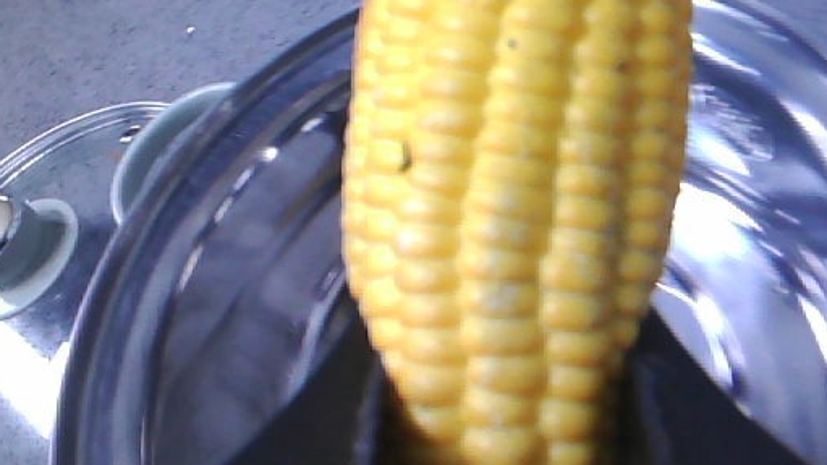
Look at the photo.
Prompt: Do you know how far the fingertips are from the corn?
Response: About 4.6 centimetres

